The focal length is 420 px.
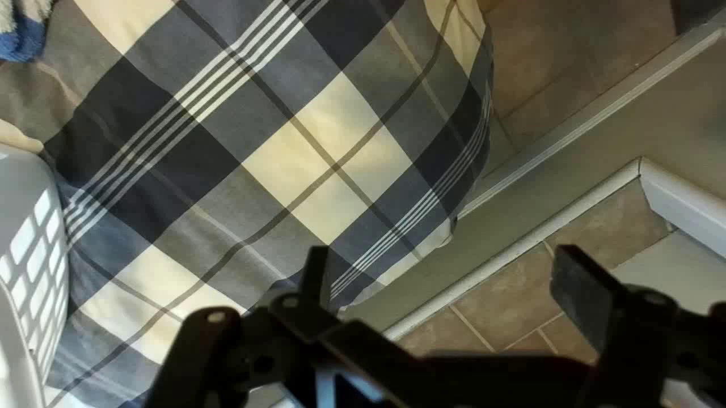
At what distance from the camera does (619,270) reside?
1.147 m

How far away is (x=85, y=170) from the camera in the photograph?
0.445 metres

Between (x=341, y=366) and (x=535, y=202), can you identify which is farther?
(x=535, y=202)

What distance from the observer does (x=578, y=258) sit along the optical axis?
144 mm

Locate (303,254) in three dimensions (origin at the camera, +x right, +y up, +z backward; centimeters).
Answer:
(-8.4, -6.4, -55.1)

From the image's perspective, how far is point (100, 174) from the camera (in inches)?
17.65

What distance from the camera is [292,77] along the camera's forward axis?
449 millimetres

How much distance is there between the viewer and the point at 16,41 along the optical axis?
0.362 meters

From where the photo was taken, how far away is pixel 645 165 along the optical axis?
1056mm

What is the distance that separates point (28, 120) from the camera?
16.33 inches

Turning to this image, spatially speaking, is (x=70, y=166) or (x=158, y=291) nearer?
(x=70, y=166)

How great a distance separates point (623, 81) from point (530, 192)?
0.495 meters

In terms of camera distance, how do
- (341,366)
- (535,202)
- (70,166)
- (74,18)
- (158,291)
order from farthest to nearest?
(535,202) → (158,291) → (70,166) → (74,18) → (341,366)

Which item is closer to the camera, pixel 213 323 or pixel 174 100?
pixel 213 323

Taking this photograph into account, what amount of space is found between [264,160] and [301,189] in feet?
0.190

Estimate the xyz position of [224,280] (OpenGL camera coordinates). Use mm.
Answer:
(-189, -100, -553)

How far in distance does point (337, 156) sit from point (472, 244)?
859 mm

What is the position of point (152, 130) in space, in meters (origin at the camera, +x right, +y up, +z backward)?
(-0.223, 0.079, -0.434)

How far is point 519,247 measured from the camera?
3.759ft

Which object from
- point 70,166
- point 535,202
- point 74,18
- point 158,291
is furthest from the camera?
point 535,202

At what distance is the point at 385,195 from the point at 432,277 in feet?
2.484

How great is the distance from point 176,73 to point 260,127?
0.096m

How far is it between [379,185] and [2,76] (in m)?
0.403
